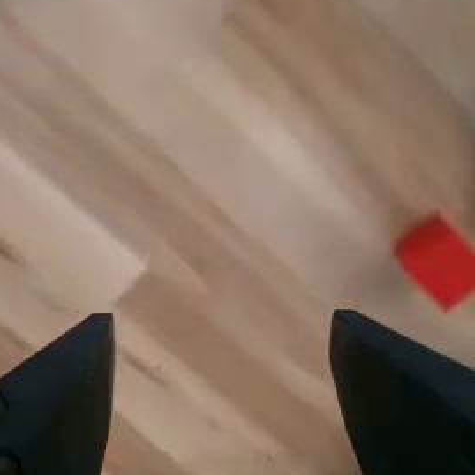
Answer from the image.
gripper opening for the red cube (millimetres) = 43
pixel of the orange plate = not in this picture
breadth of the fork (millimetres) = not in frame
